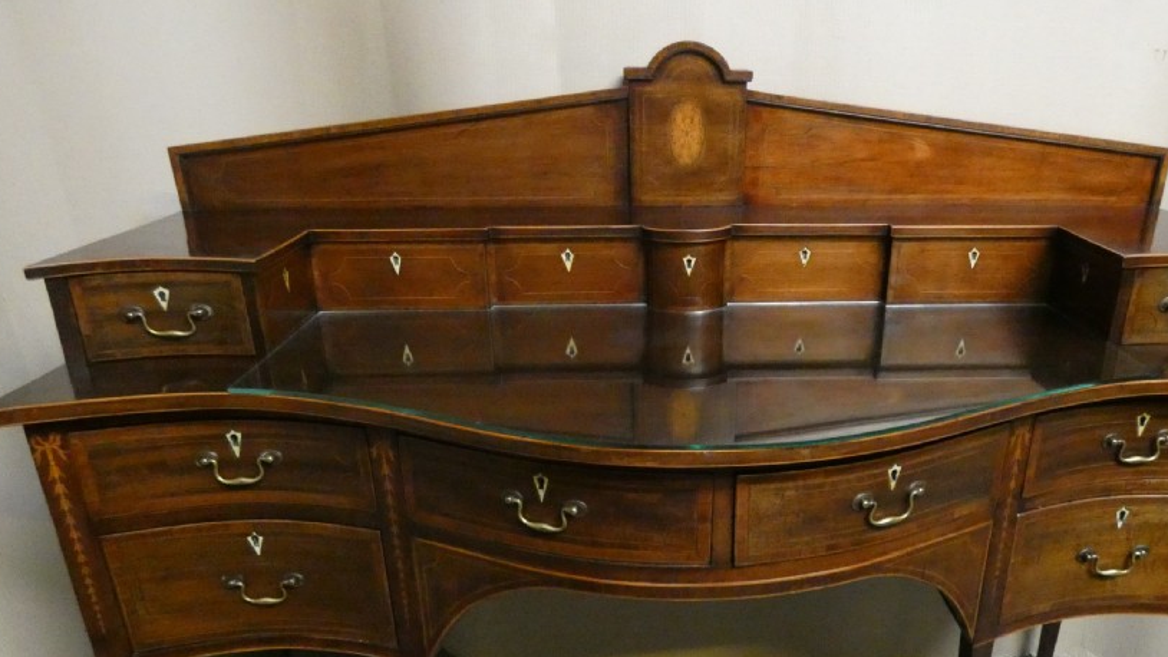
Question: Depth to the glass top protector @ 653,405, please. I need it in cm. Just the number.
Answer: 118.9

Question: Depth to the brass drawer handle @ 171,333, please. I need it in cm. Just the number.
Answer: 130.1

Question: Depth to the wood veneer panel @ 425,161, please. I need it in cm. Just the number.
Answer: 155.1

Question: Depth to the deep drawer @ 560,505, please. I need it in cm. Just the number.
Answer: 119.8

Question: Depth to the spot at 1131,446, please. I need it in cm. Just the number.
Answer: 133.8

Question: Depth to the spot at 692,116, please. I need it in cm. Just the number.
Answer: 152.3

